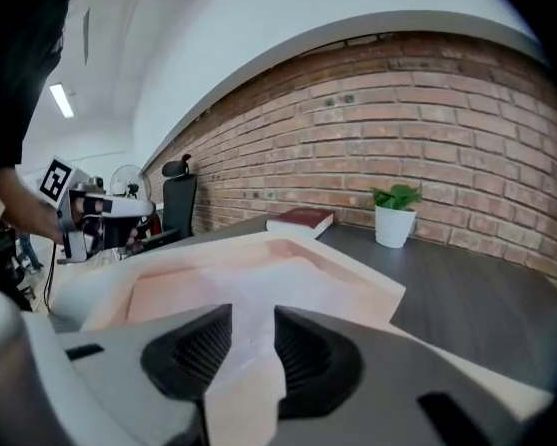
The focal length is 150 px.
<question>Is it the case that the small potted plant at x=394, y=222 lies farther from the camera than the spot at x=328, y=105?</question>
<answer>no</answer>
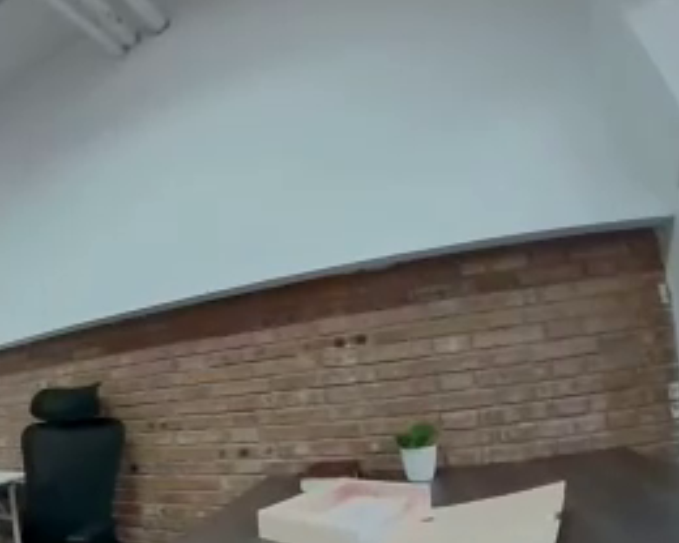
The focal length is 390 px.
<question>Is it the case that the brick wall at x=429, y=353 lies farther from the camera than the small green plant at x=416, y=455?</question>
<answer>yes</answer>
